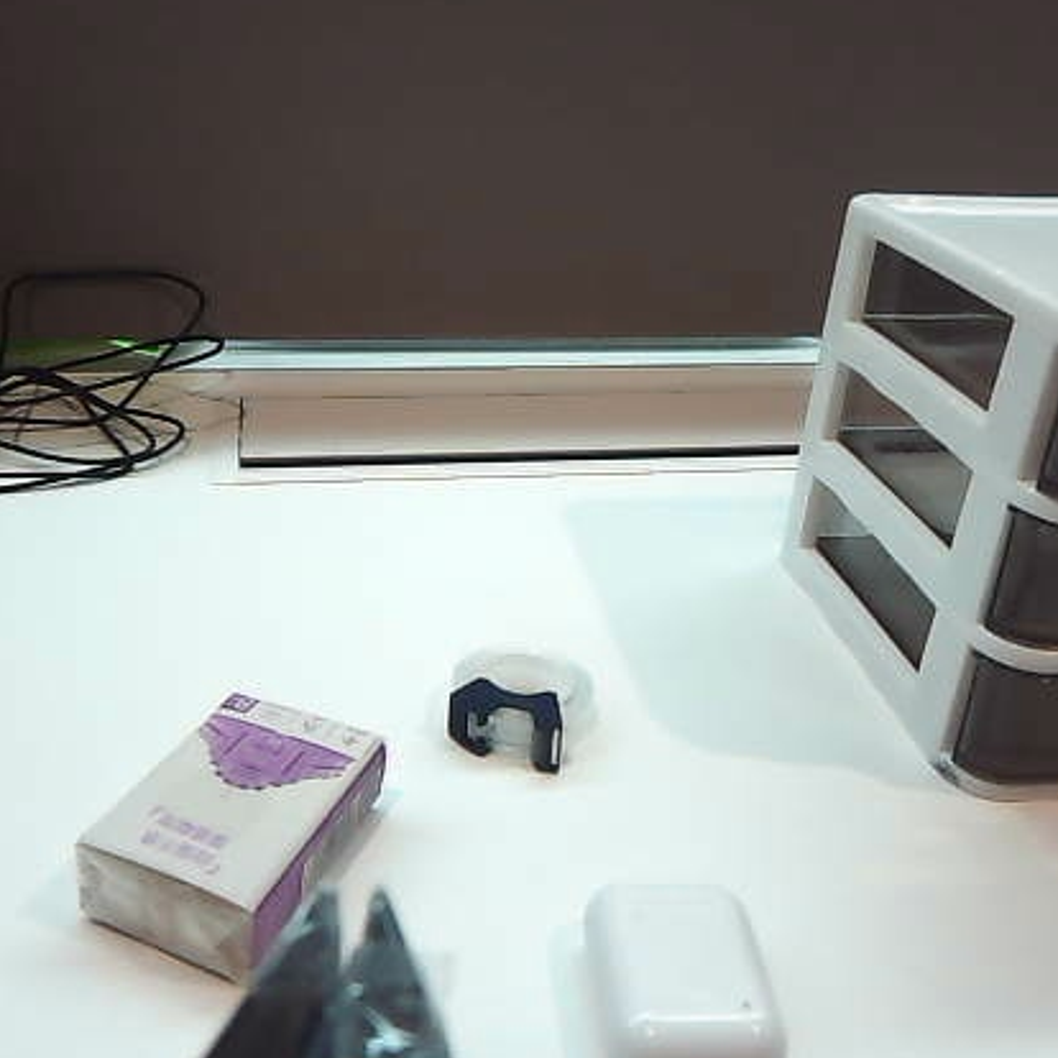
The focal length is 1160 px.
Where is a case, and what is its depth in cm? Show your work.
Position in the image: (681, 982)
Opposite edges: (586, 985), (770, 985)
Span in pixels = 770 - 586 = 184 px
Real span: about 4.5 cm
Depth = focal length * real span / span in pixels = 1160 * 4.5 / 184 = 28.4 cm
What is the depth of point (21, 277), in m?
0.641
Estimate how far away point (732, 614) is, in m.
0.465
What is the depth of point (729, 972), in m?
0.281
